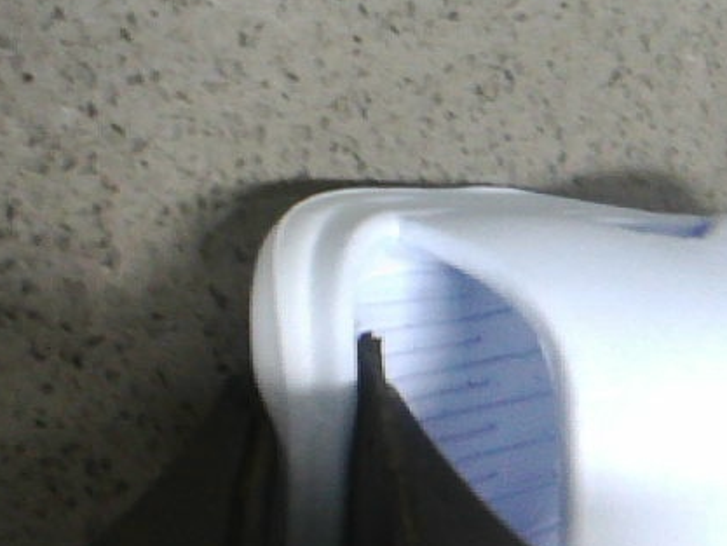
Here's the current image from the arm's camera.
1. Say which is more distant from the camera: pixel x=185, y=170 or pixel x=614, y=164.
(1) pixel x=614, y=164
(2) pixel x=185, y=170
1
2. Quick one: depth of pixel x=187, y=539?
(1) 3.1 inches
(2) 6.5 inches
1
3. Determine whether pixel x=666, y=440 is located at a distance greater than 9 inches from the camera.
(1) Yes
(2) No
2
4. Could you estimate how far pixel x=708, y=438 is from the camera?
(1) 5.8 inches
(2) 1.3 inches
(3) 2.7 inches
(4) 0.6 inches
1
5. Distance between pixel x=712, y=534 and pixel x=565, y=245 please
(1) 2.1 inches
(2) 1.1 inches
1
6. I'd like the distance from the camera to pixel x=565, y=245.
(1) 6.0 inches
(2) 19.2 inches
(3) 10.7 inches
1
